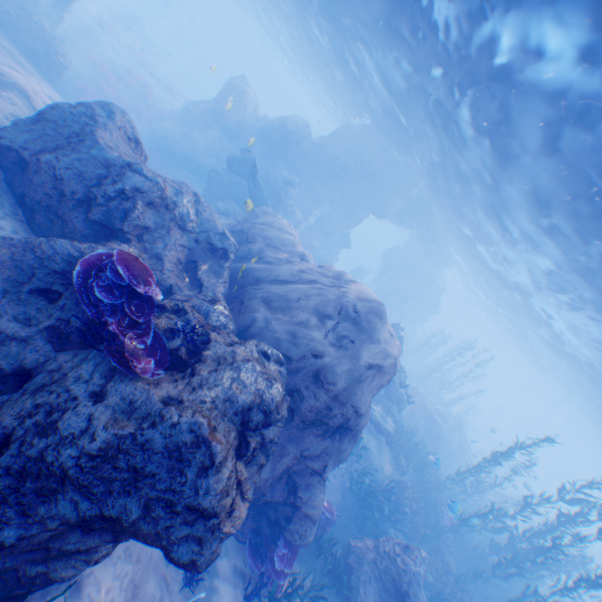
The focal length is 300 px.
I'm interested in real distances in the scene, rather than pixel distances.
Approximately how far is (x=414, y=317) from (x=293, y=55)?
35.1 metres

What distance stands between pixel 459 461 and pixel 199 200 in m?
30.4

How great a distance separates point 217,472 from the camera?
12.7 feet

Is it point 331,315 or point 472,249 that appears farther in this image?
point 472,249

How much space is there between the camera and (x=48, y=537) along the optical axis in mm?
3080

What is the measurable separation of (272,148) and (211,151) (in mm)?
5188

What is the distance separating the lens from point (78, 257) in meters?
4.82

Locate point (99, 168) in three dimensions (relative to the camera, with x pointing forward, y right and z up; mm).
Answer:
(6543, -4386, 2873)

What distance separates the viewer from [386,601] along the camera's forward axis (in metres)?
8.47

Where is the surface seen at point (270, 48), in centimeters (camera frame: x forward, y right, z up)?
(4628, -470, 3883)

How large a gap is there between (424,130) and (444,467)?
76.7 ft

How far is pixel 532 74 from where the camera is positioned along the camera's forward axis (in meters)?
8.40

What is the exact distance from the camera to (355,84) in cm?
2270

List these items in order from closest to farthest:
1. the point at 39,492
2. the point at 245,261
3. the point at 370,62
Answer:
1. the point at 39,492
2. the point at 245,261
3. the point at 370,62

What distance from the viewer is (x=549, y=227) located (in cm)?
1324

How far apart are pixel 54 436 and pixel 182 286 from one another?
4.40 m

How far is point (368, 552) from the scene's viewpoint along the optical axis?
9.26 m

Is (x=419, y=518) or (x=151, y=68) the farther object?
(x=151, y=68)

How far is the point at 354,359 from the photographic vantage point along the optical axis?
707 centimetres

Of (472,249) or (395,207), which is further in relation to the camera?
(395,207)

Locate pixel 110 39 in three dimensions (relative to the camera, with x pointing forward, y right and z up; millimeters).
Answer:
(27234, -17234, 23617)

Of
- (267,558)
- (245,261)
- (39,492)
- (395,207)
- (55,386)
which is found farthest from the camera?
(395,207)

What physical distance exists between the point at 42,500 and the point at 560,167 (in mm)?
14786
